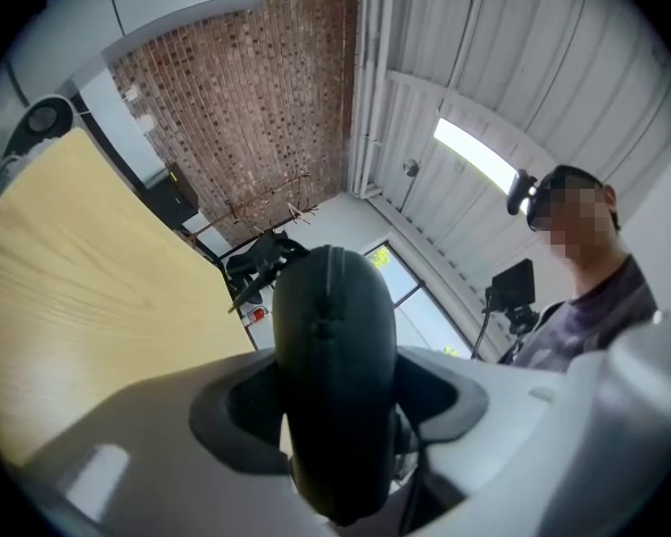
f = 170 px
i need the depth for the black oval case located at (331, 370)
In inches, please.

Its depth is about 2.8 inches.

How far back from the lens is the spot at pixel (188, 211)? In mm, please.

I'd say 1125 millimetres.

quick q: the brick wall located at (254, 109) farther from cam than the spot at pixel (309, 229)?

No

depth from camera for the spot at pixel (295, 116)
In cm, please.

Somewhere near 142.0 centimetres.

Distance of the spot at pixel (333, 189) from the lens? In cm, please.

Close to 265.3 centimetres.

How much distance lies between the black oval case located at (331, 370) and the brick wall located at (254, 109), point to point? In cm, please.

My estimate is 201.9 centimetres.

